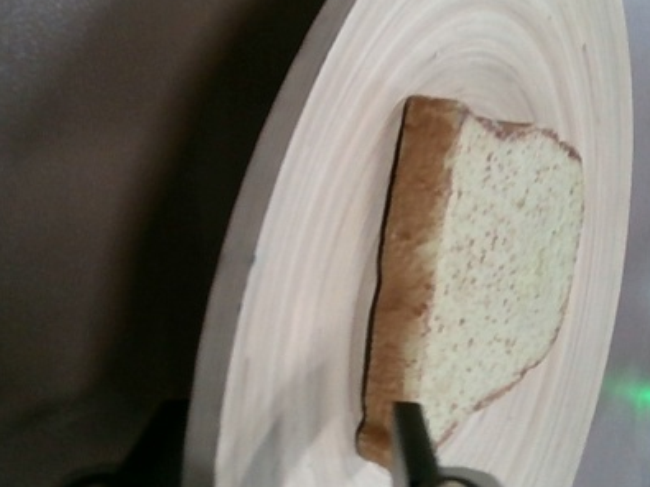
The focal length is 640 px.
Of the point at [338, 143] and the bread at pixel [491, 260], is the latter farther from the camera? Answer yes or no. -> Yes.
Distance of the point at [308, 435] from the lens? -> 17.4 centimetres.
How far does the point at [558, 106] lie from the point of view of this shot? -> About 27.2 centimetres.
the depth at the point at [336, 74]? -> 12.6 centimetres.
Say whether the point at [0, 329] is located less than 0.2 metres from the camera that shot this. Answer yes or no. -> Yes.
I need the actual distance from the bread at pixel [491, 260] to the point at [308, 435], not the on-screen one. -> It's about 9.4 centimetres.
